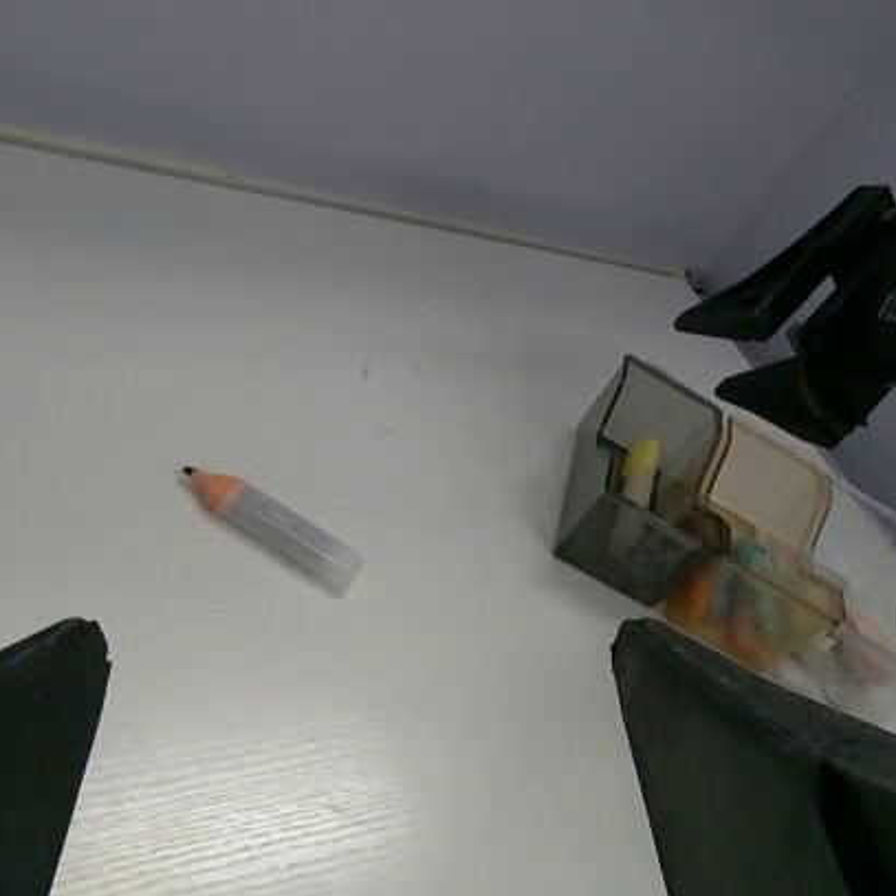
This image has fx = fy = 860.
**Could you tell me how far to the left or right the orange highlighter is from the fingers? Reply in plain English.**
Relative to the jaws, the side-to-side position of the orange highlighter is 0.076 metres left.

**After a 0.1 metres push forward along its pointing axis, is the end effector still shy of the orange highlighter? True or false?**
true

